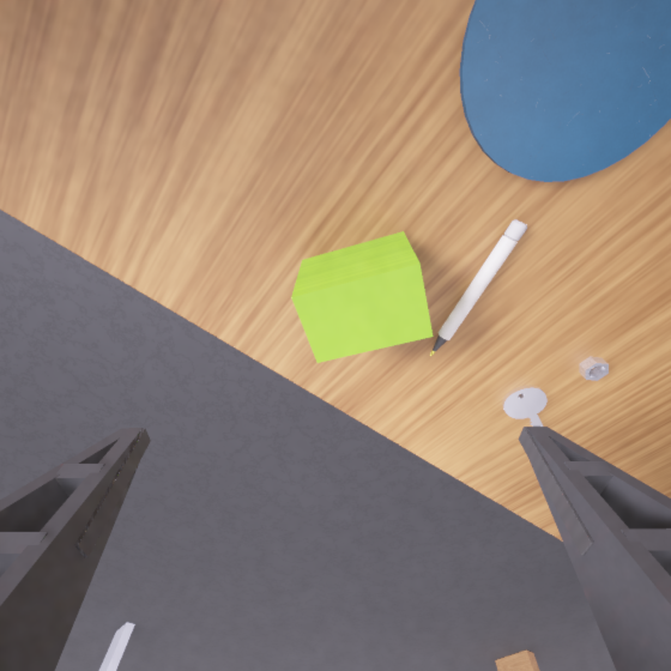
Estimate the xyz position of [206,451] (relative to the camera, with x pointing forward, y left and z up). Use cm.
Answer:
(128.0, 46.7, -41.9)

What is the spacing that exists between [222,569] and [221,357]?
4.285ft

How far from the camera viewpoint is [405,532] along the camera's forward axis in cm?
153.7

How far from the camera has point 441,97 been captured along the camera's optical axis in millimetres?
148

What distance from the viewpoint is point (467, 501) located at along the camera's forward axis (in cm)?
141.0

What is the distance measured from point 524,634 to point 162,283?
2.874 m

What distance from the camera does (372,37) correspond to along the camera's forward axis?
0.138 m

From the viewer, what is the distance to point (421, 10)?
0.133 metres

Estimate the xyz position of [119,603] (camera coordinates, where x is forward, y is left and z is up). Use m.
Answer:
(1.969, 1.205, -1.492)

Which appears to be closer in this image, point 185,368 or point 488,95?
point 488,95

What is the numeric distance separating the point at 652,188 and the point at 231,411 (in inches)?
45.97

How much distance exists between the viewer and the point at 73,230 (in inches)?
7.10

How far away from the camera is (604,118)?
14.7 cm

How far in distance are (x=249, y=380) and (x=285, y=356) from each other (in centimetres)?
92.1

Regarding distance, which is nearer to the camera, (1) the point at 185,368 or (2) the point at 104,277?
(2) the point at 104,277

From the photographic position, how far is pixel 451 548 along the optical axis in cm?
159.7

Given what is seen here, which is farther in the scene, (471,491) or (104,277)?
(471,491)
